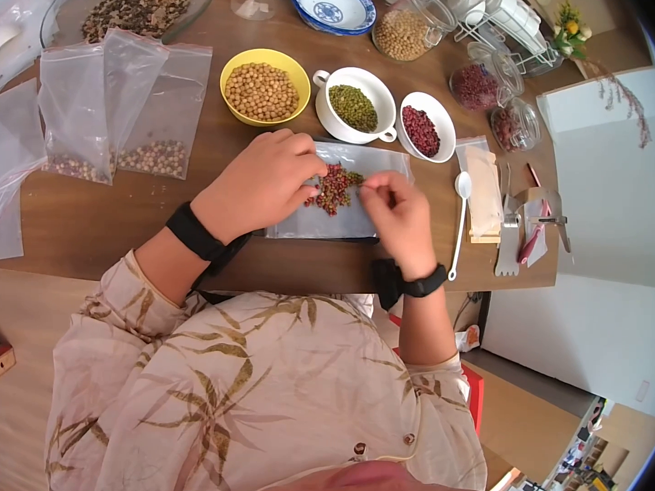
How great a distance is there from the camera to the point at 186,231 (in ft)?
0.807

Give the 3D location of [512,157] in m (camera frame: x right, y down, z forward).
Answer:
(0.491, -0.222, 0.586)

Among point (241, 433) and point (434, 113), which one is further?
point (434, 113)

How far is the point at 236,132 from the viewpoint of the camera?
343 mm

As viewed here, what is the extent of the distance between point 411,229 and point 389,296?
10.6cm

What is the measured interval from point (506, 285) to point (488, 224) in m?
0.201

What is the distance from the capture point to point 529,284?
625 millimetres

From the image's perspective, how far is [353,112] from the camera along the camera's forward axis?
0.392 meters

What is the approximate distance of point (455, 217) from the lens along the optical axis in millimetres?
500

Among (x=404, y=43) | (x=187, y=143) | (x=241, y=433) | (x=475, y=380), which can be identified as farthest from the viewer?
(x=475, y=380)

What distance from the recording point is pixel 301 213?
1.198 feet

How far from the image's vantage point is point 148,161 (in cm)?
29.5

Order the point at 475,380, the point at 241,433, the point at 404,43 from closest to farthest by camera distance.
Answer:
1. the point at 241,433
2. the point at 404,43
3. the point at 475,380

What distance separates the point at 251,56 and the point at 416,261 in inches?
14.10

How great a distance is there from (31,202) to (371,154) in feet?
1.675

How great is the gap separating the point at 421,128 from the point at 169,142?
1.279 ft

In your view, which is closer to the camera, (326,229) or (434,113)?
(326,229)

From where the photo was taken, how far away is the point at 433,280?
346 millimetres

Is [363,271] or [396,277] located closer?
[396,277]

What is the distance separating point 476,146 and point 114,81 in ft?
1.969

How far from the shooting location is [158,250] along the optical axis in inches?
9.97

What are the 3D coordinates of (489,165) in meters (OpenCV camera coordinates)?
(0.355, -0.166, 0.510)

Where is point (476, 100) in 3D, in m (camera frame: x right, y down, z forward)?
(0.324, -0.292, 0.466)
